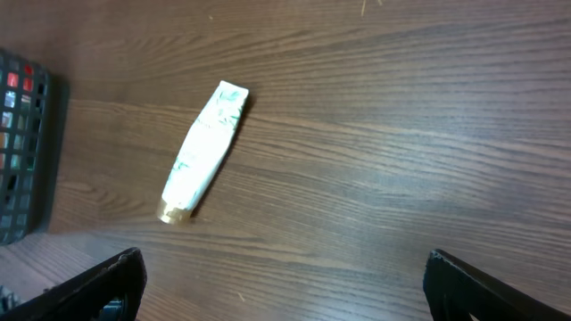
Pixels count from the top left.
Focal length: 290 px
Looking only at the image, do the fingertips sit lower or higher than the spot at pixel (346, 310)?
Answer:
higher
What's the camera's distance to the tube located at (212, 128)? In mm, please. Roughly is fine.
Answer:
398 mm
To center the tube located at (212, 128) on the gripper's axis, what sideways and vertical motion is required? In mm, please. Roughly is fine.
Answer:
left by 98 mm; down by 56 mm
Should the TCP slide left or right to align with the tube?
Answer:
left
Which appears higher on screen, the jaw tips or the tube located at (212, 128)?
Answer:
the tube located at (212, 128)
